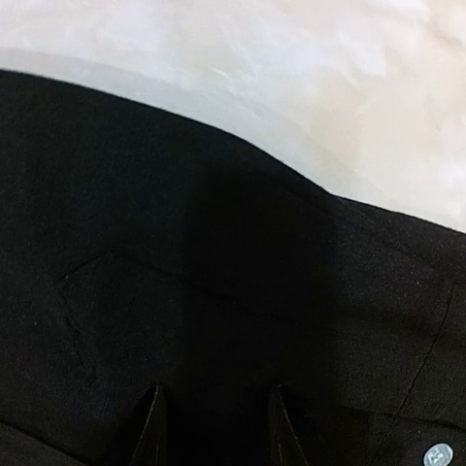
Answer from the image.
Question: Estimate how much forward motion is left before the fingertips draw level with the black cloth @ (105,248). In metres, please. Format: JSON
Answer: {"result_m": 0.020}

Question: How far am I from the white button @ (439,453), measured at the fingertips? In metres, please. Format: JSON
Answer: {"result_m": 0.089}

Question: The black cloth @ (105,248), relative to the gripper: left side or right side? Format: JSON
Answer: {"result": "left"}

